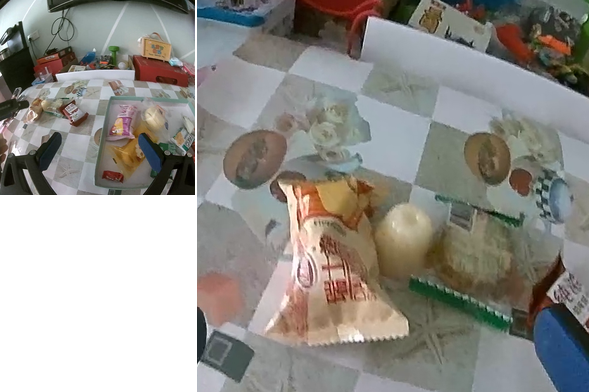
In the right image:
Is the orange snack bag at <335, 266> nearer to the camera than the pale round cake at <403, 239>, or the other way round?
The orange snack bag
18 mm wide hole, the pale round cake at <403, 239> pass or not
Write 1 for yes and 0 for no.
0
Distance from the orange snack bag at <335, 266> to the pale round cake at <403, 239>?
47 mm
